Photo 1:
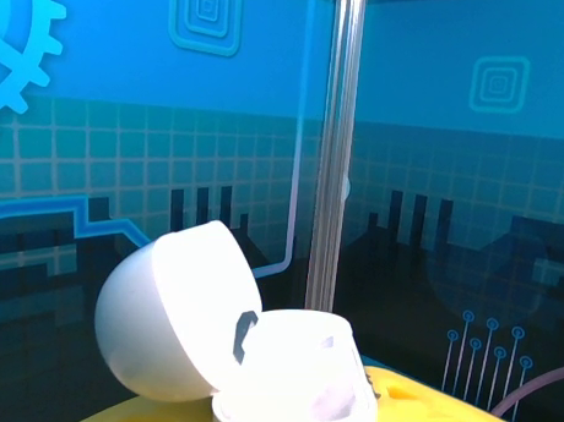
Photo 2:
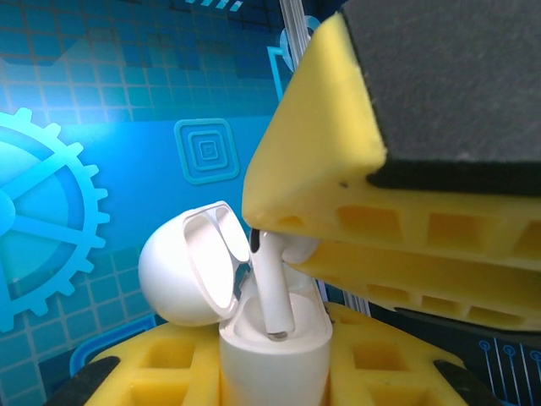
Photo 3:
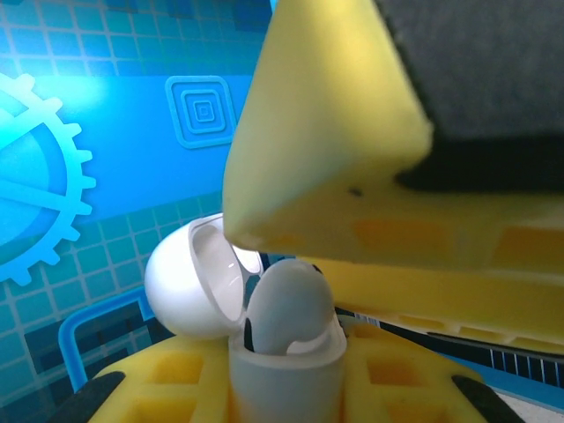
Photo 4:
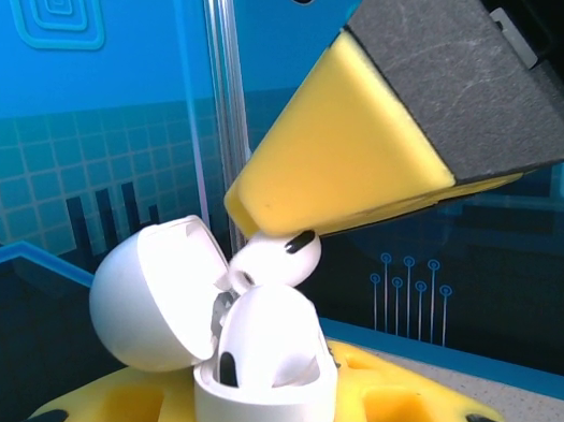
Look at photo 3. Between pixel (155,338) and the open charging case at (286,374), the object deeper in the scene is pixel (155,338).
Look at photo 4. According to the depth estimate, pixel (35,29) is 0.470 m from the camera.
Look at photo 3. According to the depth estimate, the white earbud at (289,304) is 0.060 m from the camera.
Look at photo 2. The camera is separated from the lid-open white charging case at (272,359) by 0.051 m.
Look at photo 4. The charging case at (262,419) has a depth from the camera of 0.053 m.
